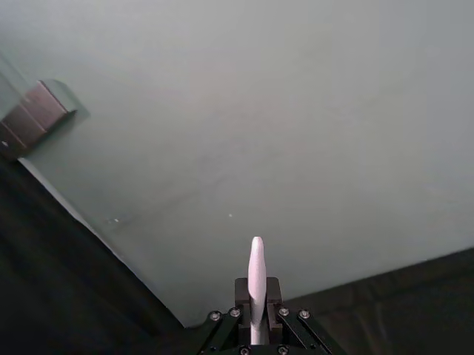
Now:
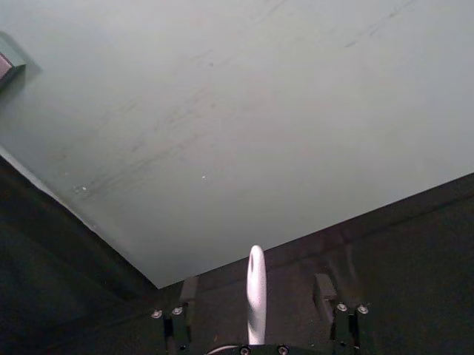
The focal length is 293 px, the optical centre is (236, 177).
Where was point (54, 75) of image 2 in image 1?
[100, 118]
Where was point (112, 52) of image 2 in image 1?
[154, 101]
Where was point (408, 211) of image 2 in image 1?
[437, 272]
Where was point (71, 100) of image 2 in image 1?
[113, 140]
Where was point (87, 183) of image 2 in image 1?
[119, 215]
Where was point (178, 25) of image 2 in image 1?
[216, 79]
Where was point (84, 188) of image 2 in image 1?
[116, 220]
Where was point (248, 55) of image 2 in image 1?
[279, 107]
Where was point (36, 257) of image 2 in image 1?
[68, 285]
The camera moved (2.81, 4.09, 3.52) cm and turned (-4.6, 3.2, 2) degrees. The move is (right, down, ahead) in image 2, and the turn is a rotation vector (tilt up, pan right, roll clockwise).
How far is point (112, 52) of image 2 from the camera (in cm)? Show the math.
Match in image 1: (154, 101)
Lens distortion: small
With the camera's turn undone = (154, 101) rotated by (4.6, -3.2, -2) degrees = (131, 77)
Parallax in y = 77 - 52 = 25 px
Pixels from centre = 77 - 177 = -100 px
Depth = (focal length * move down - pixels from centre * move ahead) / parallax = (293 * 4.09 - (-100) * 3.52) / 25 = (1198.37 - (-352)) / 25 = 1550.37 / 25 = 62.0 cm
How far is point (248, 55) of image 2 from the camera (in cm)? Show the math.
Match in image 1: (279, 107)
Lens distortion: small
With the camera's turn undone = (279, 107) rotated by (4.6, -3.2, -2) degrees = (260, 81)
Parallax in y = 81 - 55 = 26 px
Pixels from centre = 81 - 177 = -96 px
Depth = (focal length * move down - pixels from centre * move ahead) / parallax = (293 * 4.09 - (-96) * 3.52) / 26 = (1198.37 - (-337.92)) / 26 = 1536.29 / 26 = 59.1 cm
